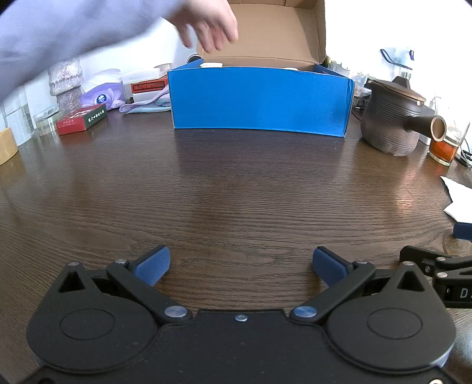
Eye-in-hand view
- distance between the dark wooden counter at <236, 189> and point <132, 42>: 0.68 m.
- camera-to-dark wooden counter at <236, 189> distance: 0.22 m.
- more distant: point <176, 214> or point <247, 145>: Point <247, 145>.
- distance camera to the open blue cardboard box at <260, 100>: 0.31 m.
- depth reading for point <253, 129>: 0.34 m.
